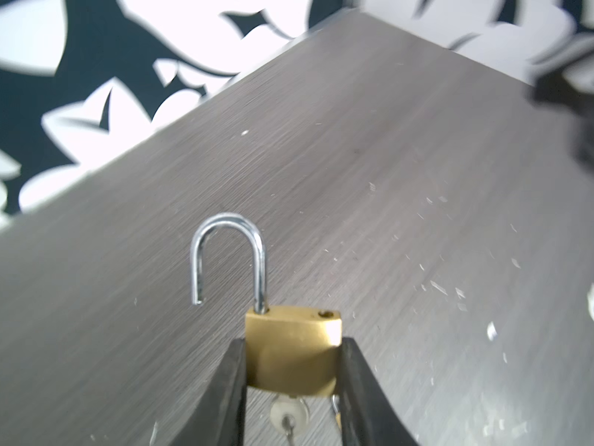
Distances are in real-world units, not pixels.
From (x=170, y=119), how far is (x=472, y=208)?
0.49 metres

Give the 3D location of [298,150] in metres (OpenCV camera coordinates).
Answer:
(0.003, -0.103, 0.374)

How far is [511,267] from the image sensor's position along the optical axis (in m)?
0.28

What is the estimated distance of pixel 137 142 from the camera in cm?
41.7

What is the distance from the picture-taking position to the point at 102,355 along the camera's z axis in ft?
0.86

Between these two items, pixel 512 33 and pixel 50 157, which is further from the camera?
pixel 512 33

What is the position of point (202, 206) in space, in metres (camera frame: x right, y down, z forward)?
(-0.129, -0.022, 0.337)

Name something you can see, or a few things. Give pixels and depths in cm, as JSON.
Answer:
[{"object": "key", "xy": [287, 414], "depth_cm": 9.3}, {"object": "open brass padlock", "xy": [292, 328], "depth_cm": 8.9}]

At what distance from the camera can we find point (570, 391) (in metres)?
0.24

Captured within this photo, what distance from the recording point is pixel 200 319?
10.78 inches

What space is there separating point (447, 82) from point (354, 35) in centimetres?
20.7

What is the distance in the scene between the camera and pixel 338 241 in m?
0.31

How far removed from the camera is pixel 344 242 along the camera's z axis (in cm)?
30.6

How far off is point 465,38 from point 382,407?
645mm

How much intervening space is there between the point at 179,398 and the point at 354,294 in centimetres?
19.9

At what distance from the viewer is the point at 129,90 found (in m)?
0.38

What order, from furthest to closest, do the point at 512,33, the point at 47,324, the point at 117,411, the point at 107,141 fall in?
1. the point at 512,33
2. the point at 107,141
3. the point at 47,324
4. the point at 117,411

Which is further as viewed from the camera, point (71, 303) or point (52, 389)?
point (71, 303)
